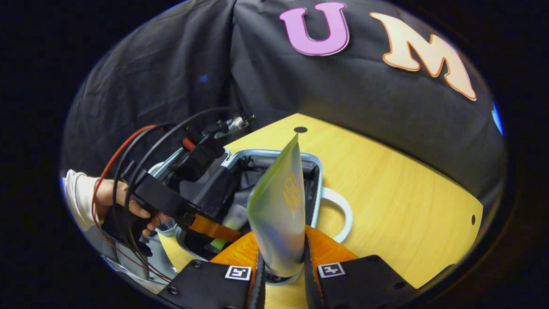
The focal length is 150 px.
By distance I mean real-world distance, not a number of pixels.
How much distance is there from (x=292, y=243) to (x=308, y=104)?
665 mm

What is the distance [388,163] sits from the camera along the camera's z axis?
1.225 feet

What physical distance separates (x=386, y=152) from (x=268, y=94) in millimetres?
664

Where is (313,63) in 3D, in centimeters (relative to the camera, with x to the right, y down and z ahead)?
(15.0, -42.5, 48.7)

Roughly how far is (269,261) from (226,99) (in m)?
1.05

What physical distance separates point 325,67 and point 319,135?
319 mm

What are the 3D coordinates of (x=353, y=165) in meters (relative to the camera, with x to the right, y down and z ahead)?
(0.235, 0.034, 0.397)

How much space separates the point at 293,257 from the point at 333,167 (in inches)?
14.24

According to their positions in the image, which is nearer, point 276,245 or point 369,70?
point 276,245

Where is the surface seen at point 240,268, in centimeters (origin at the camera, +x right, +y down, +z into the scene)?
(-2.3, 7.8, 6.4)

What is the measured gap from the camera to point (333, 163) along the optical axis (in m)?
0.42

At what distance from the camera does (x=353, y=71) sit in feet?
1.30

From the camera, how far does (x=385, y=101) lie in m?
0.38

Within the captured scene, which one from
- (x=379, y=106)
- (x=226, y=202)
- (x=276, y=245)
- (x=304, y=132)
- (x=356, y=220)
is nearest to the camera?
(x=276, y=245)

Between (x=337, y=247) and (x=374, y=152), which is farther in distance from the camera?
(x=374, y=152)

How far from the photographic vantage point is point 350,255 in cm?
7.0

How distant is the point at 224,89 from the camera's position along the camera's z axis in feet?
2.83

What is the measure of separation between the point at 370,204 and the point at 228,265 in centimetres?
33.8

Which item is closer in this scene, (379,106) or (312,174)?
(312,174)

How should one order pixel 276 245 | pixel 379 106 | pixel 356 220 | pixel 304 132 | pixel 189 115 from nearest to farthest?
1. pixel 276 245
2. pixel 356 220
3. pixel 379 106
4. pixel 304 132
5. pixel 189 115

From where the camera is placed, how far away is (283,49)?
0.52 m

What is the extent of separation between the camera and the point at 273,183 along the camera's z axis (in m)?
0.07

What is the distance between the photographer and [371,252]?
181mm
